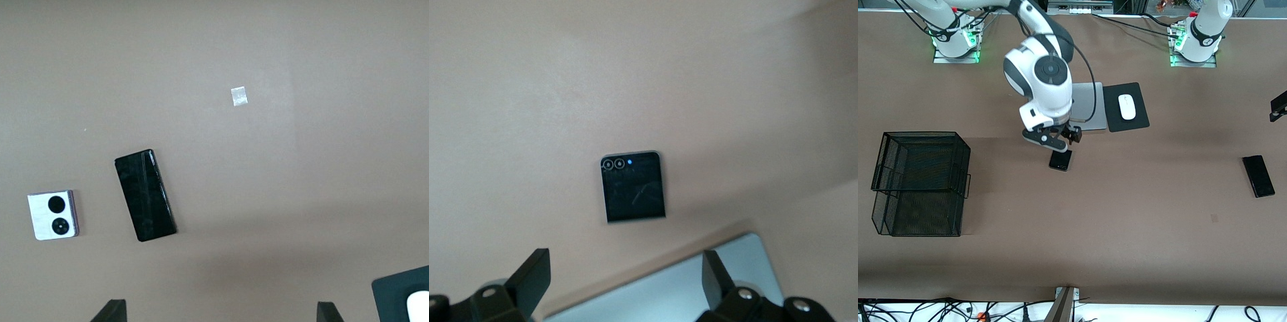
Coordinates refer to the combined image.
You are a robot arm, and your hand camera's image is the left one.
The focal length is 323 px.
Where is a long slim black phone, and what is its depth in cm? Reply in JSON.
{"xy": [146, 194], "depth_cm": 57.2}
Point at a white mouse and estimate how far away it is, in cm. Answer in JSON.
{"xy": [426, 319], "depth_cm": 57.4}
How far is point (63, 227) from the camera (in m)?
0.573
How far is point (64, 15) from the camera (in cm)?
54.5
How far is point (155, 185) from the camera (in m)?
0.569
